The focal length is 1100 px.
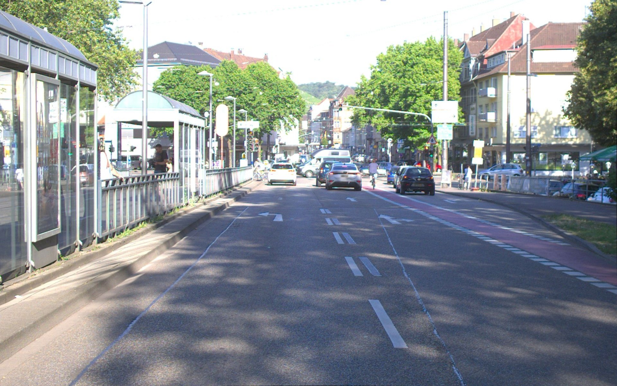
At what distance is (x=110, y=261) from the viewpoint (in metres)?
14.9

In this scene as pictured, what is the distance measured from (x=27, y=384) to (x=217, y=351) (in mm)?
1857

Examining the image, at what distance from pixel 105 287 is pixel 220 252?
5761 millimetres

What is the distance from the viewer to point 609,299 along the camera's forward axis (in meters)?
12.8

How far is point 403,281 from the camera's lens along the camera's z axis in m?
14.3

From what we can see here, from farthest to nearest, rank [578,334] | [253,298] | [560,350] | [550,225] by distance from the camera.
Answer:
[550,225] > [253,298] > [578,334] > [560,350]

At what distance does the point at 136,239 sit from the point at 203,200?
1266cm

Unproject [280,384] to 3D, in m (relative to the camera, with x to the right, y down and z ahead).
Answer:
(-0.18, 1.35, 7.64)

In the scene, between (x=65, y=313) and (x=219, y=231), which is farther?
(x=219, y=231)

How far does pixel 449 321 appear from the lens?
1085 cm

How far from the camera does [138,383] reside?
7.64 meters

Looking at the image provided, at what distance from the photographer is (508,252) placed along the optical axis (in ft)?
62.0

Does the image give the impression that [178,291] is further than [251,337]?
Yes

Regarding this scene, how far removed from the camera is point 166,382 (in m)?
7.67

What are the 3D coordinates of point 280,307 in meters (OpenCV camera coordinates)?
(-0.28, 1.23, 11.55)

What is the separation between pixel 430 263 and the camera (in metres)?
16.7

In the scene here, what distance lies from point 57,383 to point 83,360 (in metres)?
0.84

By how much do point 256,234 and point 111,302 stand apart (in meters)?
10.2

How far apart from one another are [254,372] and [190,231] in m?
13.5

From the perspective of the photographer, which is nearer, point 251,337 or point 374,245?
point 251,337

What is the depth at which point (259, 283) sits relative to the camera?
45.4 ft

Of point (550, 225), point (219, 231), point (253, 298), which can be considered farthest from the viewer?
point (550, 225)

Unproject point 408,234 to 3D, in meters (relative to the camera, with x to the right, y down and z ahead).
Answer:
(2.13, 0.95, 22.95)
